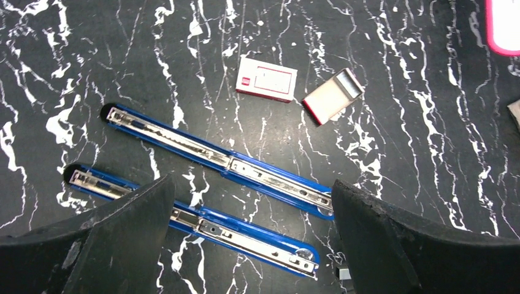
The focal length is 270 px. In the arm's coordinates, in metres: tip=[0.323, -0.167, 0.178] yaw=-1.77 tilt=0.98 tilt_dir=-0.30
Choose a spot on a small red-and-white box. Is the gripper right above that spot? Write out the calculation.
Small red-and-white box: at (266, 79)
Going straight down, the gripper lands at: (231, 178)
Error right in the image: about 0.039 m
Error up in the image: about 0.115 m
Image right, in the arm's axes = (cos(yaw), sin(yaw)) = (cos(-1.77), sin(-1.77)) = (-0.198, -0.980)
Image up, in the arm's axes = (-sin(yaw), cos(yaw)) = (0.980, -0.198)
Move = error right * image right + error up * image up = 0.039 * (-0.198, -0.980) + 0.115 * (0.980, -0.198) = (0.105, -0.061) m
New position = tip + move = (0.323, -0.167) + (0.105, -0.061) = (0.428, -0.228) m
Length of the move = sqrt(0.105^2 + (-0.061)^2) = 0.121 m
Lined up (within 0.02 m)? 0.121 >= 0.02, so no
